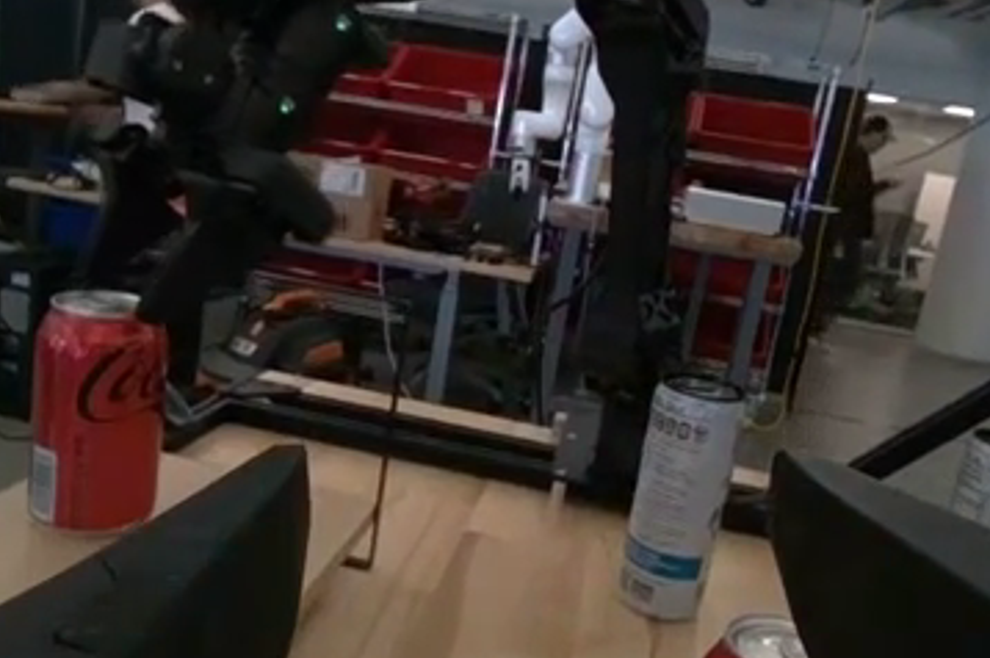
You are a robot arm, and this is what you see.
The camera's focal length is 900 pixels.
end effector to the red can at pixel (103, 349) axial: 13.3 inches
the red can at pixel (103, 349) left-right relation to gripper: left
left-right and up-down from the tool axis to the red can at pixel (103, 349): left by 8.2 inches / down by 4.2 inches
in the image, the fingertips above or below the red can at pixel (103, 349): below
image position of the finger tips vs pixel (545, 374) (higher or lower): lower
